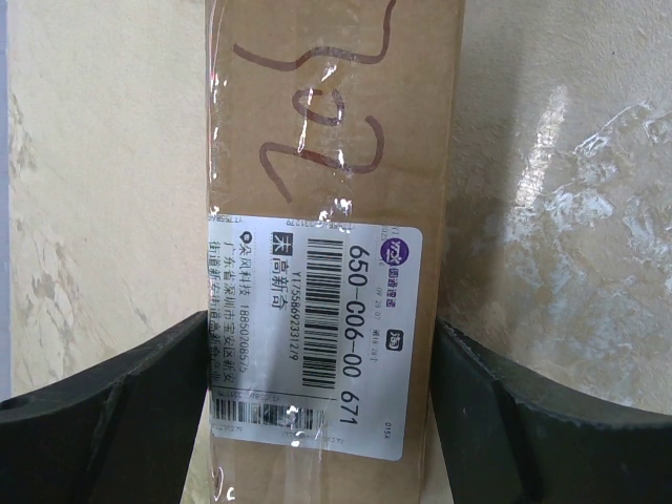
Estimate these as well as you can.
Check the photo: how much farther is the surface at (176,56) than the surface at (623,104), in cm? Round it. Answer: 11
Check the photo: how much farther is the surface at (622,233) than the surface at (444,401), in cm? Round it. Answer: 3
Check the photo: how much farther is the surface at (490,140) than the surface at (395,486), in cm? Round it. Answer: 3
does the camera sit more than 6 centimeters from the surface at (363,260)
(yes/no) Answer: Yes
